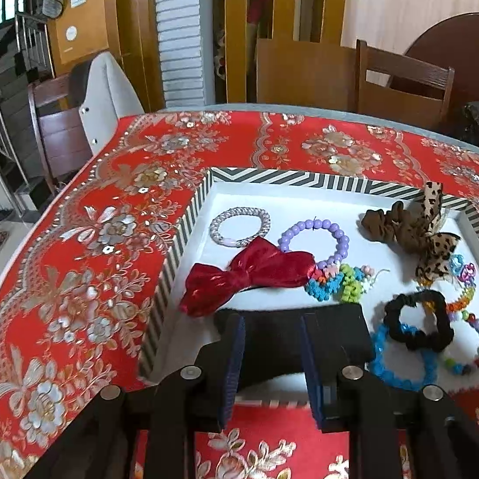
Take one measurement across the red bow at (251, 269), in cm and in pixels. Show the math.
Real span ≈ 10.3 cm
Endpoints: (185, 290), (308, 252)
Span in pixels = √((308 − 185)² + (290 − 252)²) = 129 px
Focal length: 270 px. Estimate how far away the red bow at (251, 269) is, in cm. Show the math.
Distance = focal length × real span ÷ span in pixels = 270 × 10.3 ÷ 129 = 21.6 cm
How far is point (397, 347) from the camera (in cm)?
19.0
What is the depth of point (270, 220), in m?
0.279
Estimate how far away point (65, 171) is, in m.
0.776
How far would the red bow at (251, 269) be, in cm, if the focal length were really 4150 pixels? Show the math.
Distance = focal length × real span ÷ span in pixels = 4150 × 10.3 ÷ 129 = 331.4 cm
